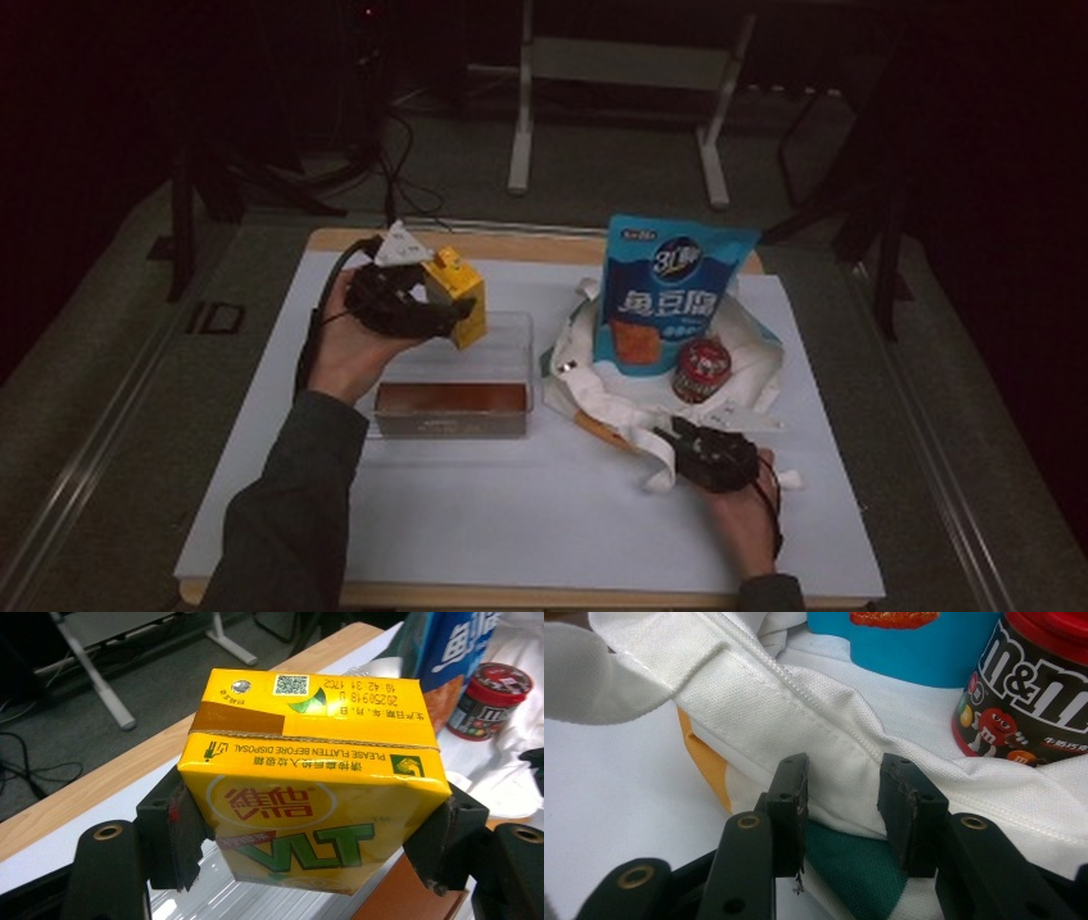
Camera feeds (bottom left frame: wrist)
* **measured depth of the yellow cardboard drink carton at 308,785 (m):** 0.070
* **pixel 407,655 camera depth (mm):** 236
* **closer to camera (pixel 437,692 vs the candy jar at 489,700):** pixel 437,692
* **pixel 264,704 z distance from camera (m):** 0.082
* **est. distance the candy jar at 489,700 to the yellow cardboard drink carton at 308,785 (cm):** 34.6
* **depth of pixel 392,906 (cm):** 19.2
